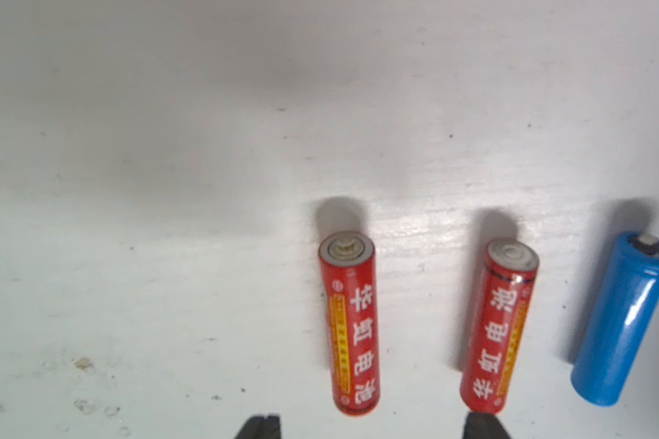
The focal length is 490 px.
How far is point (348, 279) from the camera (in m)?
0.109
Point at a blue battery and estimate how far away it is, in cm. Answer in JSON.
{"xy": [641, 261], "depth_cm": 11.9}
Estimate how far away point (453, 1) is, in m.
0.098
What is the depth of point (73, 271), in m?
0.115
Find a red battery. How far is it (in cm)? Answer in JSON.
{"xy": [348, 251], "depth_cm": 11.1}
